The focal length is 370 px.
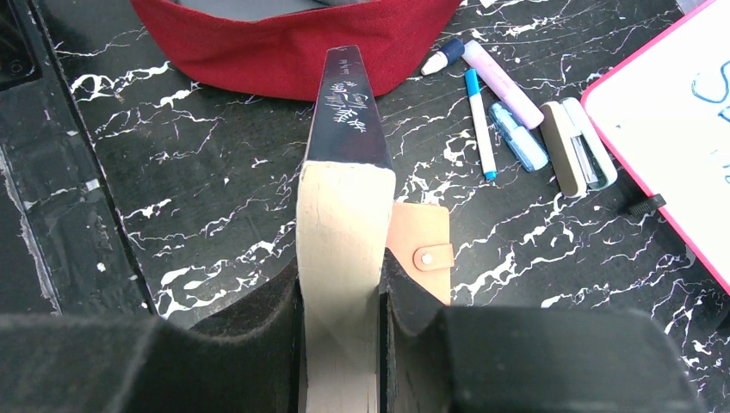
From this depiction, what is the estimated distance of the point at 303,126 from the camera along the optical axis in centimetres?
37.4

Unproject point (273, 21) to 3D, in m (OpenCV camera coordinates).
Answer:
(-0.066, -0.135, 0.266)

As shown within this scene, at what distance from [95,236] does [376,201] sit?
34.3 cm

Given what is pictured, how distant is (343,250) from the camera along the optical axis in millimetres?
92

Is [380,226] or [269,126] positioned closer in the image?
[380,226]

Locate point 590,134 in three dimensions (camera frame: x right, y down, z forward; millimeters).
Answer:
(238, -80, 392)

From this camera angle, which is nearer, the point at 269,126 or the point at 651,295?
the point at 269,126

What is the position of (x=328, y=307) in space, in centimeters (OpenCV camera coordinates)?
(-1.0, 2.6, 9.8)

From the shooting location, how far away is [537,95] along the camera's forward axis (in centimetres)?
42.3

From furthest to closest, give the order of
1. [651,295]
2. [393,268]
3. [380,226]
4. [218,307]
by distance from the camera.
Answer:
[651,295] > [218,307] > [393,268] > [380,226]

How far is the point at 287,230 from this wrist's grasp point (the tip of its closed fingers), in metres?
0.214

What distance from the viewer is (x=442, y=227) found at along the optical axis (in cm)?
35.7

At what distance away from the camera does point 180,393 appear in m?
0.042

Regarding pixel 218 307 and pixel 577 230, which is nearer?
pixel 218 307

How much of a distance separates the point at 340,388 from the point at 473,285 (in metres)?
0.287

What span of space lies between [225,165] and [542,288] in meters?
0.340

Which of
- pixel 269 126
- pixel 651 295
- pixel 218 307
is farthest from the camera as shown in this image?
pixel 651 295

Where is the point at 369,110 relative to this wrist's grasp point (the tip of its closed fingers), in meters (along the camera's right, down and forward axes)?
(0.009, -0.050, -0.026)

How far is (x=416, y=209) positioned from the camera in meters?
0.355

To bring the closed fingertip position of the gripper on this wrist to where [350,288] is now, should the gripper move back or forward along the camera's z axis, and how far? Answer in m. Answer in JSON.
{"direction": "back", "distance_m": 0.053}

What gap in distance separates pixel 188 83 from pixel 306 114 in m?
0.119

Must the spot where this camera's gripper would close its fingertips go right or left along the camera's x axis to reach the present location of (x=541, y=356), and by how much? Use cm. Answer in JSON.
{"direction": "right", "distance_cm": 2.3}

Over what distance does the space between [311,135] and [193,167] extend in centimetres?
29.1

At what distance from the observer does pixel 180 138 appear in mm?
354

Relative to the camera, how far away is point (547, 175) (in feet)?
1.330

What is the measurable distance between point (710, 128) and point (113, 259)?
0.569 metres

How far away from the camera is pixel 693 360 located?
39.2 centimetres
